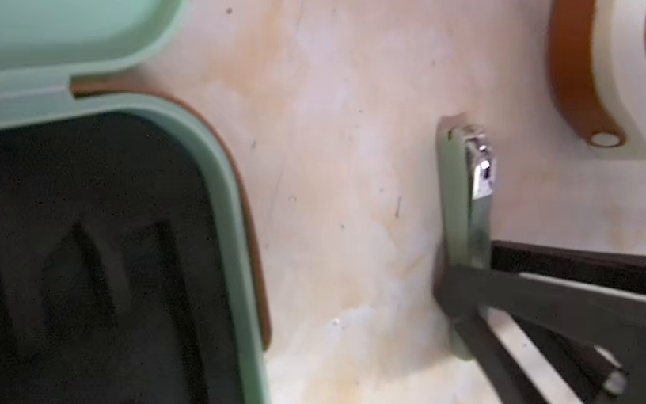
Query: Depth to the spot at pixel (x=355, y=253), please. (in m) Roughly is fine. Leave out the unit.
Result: 0.17
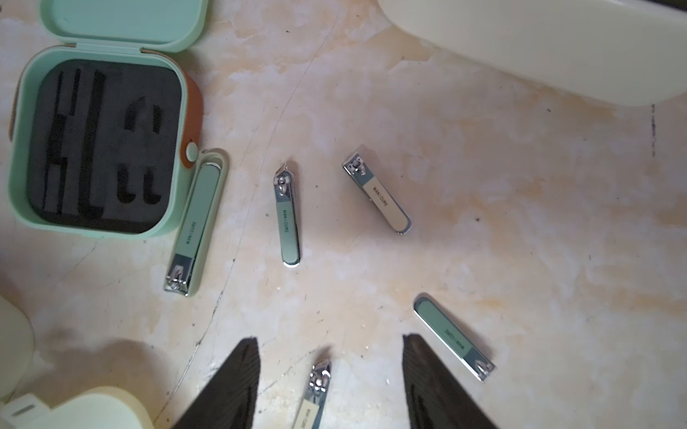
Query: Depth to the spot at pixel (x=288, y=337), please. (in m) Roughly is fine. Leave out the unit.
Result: 0.18
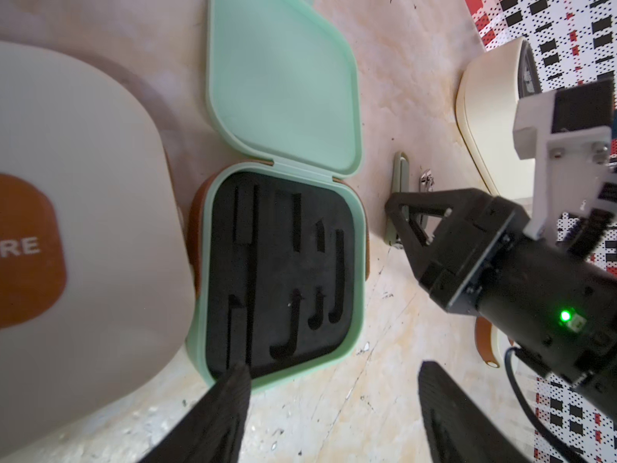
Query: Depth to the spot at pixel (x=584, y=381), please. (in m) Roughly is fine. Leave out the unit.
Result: 0.11
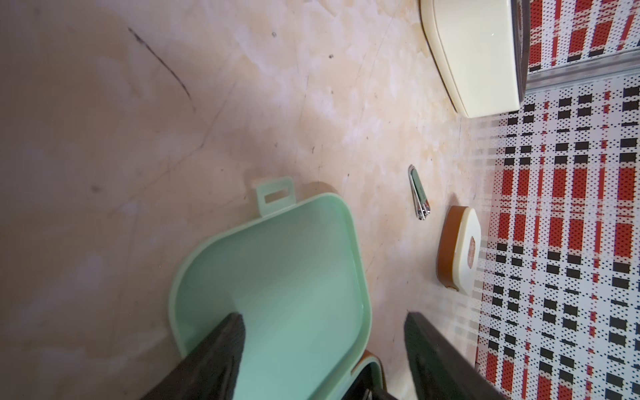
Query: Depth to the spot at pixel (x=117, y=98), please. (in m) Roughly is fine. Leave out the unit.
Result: 0.07
